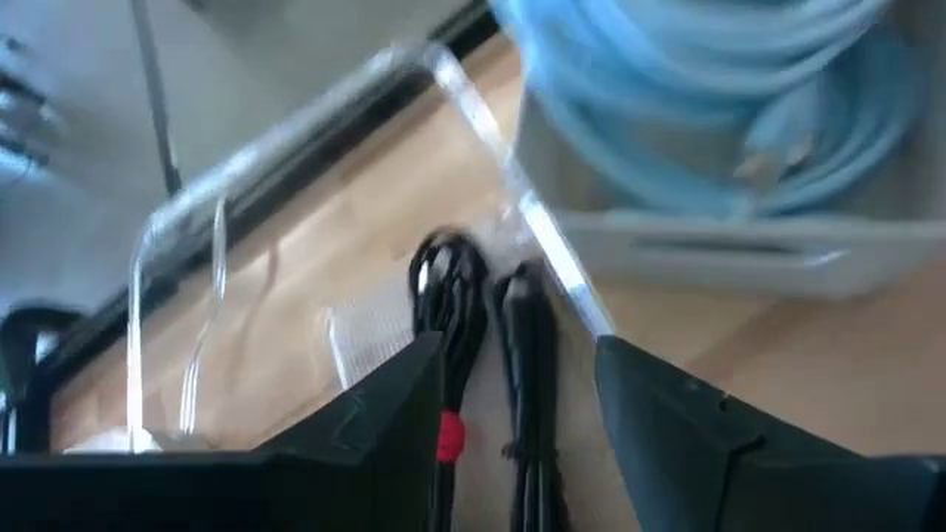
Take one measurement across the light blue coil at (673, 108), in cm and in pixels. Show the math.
Physical span ≈ 13.7 cm
Opposite edges: (543, 108), (915, 108)
Span in the image = 915 − 543 = 372 px
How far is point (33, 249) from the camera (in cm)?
211.0
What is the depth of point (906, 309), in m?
0.178
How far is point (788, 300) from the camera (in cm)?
19.3
